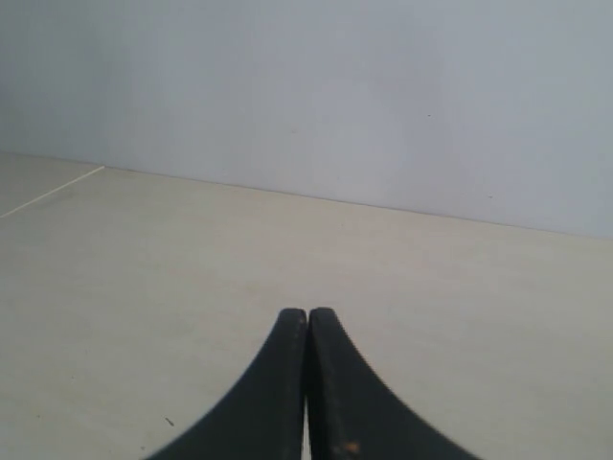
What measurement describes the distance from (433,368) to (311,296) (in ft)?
0.597

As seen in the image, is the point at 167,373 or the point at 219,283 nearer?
the point at 167,373

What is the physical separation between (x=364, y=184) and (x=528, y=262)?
28.6 cm

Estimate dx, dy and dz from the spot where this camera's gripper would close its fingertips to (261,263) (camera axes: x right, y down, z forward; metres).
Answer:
(-0.064, 0.044, 0.575)

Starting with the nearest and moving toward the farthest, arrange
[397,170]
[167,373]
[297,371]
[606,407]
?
[297,371] → [606,407] → [167,373] → [397,170]

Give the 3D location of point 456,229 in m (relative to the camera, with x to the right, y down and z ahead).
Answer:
(0.232, 0.028, 0.724)

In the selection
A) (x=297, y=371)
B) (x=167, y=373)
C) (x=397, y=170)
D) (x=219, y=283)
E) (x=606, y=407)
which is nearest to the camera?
(x=297, y=371)

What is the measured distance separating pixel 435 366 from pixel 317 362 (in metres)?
0.441

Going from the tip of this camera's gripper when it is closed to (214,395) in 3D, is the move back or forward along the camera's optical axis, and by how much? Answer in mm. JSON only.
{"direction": "forward", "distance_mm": 368}

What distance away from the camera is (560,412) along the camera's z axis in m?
0.432

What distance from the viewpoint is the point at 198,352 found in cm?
54.4

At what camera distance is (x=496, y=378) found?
47.1 centimetres

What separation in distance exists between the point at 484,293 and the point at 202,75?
0.599m

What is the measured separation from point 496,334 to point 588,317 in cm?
10.9

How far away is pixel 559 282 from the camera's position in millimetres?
592

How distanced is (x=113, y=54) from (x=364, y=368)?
99.1 centimetres

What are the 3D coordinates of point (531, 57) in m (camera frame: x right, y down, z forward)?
(0.284, -0.194, 0.599)

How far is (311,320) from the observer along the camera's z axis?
0.356ft

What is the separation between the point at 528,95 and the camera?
24.49 inches

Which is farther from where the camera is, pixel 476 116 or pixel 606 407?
pixel 476 116

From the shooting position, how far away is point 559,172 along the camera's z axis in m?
0.650

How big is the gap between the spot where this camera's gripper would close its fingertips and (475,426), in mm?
379

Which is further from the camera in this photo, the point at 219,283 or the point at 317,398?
the point at 219,283

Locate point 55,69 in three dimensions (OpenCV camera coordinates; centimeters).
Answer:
(-54.4, -30.9, 103.8)

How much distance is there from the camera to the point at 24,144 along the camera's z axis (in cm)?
124.2

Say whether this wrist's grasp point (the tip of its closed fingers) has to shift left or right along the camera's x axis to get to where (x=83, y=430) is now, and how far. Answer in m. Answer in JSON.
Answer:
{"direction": "left", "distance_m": 0.216}

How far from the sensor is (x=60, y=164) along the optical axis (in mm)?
1162
